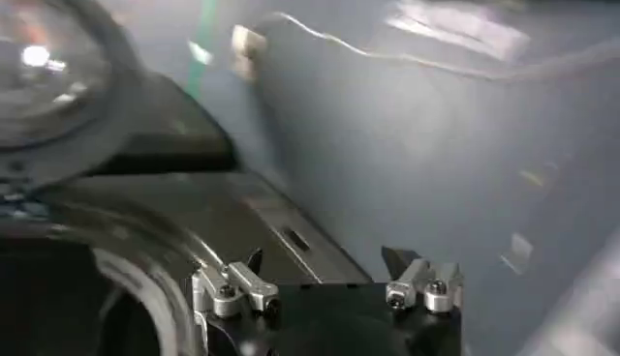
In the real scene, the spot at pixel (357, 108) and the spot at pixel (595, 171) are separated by 26.1 cm, point to point.
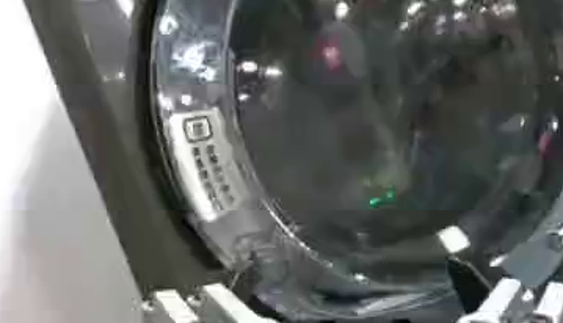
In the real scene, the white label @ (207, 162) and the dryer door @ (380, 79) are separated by 23.0 cm, point to point.
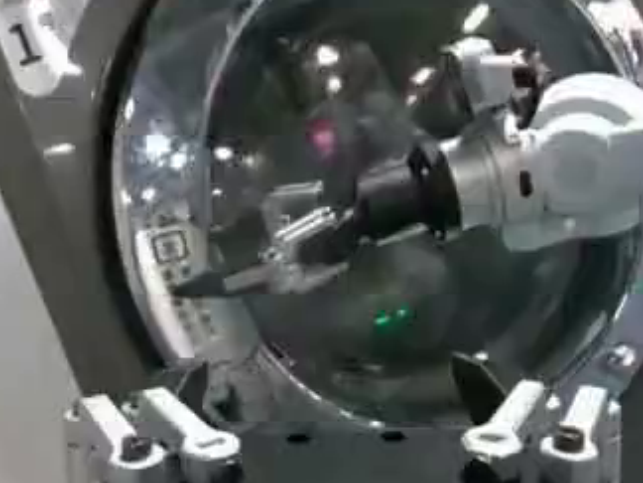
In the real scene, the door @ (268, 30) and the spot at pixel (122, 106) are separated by 14.1 cm, point to point.
